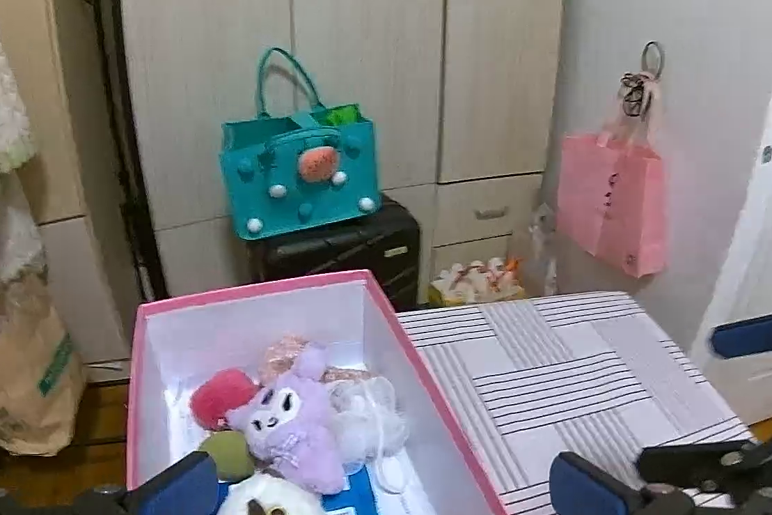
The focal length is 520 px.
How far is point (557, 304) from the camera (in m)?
0.618
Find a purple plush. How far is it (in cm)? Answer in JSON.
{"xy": [293, 428], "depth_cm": 35.9}
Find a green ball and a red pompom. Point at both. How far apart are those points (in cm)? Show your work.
Green ball: pixel (229, 453), depth ~ 38.3 cm
Red pompom: pixel (219, 396), depth ~ 42.7 cm
Difference in the image plane ~ 4.3 cm
Depth difference = 42.7 - 38.3 = 4.4 cm
Total distance = sqrt(difference in the image plane**2 + depth difference**2) = sqrt(4.3**2 + 4.4**2) = 6.2 cm
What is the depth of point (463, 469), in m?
0.312
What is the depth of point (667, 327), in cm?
103.5
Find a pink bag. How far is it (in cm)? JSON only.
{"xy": [613, 208], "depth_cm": 104.2}
